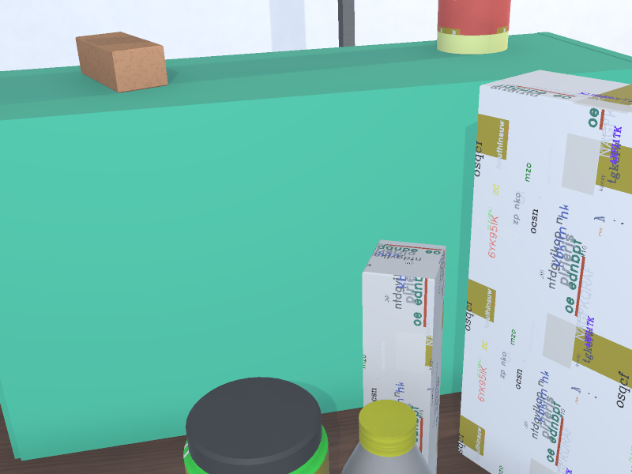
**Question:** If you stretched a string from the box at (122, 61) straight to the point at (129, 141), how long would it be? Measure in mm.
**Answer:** 68

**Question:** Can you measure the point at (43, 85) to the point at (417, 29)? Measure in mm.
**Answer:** 2407

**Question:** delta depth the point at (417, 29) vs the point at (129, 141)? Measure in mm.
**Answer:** 2299

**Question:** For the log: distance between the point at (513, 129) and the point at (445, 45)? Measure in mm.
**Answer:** 209

